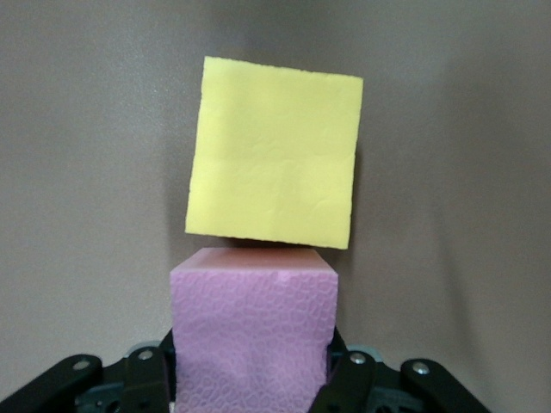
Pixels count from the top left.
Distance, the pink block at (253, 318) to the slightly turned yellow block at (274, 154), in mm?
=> 59 millimetres.
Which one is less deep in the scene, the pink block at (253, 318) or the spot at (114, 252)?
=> The pink block at (253, 318).
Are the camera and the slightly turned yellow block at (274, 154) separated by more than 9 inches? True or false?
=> False.
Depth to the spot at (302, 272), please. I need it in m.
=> 0.117 metres.
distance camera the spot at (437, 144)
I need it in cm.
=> 18.3 centimetres.
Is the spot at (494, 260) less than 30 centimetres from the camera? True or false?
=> True.
